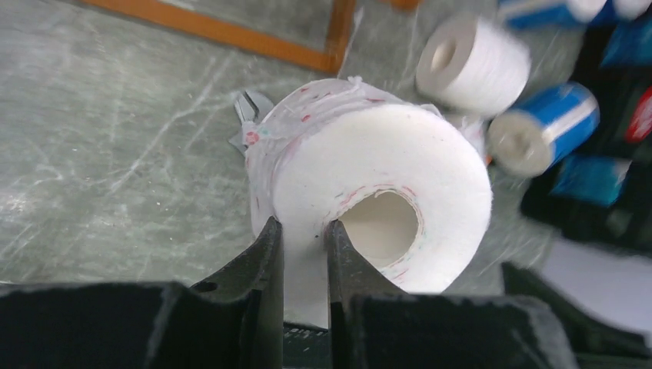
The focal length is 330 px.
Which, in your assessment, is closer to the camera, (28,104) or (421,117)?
(421,117)

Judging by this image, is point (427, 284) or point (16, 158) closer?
point (427, 284)

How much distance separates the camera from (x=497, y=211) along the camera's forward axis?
2.006 ft

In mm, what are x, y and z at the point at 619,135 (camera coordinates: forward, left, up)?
(502, -450, 78)

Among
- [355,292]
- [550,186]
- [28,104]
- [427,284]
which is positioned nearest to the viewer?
[355,292]

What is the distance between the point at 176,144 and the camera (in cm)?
37.0

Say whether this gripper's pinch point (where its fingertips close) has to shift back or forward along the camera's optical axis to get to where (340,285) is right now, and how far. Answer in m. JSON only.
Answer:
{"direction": "back", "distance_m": 0.072}

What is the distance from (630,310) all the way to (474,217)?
0.685 m

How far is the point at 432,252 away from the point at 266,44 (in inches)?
11.92

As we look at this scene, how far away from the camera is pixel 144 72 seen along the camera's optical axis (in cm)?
34.4

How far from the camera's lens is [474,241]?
160mm

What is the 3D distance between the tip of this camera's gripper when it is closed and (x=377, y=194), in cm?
3.4

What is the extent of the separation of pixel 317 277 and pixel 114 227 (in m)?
0.312

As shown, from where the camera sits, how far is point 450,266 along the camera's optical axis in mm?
163

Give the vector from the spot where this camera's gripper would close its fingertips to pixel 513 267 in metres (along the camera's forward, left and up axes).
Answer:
(0.173, -0.190, -0.062)

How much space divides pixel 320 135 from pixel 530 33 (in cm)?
59.9

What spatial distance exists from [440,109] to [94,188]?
469 millimetres

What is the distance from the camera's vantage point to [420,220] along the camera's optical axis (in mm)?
151

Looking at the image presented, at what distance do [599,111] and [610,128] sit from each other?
0.126ft

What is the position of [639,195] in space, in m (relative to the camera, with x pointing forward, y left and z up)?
(0.473, -0.453, -0.013)

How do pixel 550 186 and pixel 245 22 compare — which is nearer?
pixel 245 22

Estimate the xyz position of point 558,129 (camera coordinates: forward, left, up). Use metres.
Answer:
(0.472, -0.335, 0.082)

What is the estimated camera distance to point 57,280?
35.1 cm

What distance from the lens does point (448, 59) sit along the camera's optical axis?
16.98 inches

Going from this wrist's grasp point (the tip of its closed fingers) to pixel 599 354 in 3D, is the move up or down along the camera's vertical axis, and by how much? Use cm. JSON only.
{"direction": "down", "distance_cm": 11.5}

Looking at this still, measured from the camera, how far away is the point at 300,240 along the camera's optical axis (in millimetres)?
141

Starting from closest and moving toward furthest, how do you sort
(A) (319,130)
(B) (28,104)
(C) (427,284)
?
(A) (319,130) → (C) (427,284) → (B) (28,104)
